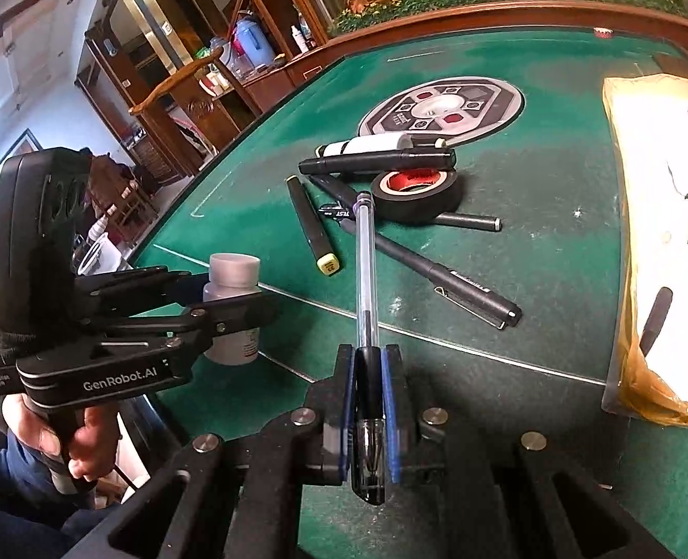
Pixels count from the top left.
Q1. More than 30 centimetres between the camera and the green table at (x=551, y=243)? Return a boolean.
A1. False

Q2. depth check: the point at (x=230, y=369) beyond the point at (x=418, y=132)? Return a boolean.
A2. False

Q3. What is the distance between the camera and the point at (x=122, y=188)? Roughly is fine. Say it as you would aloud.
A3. Two hundred fifty-three centimetres

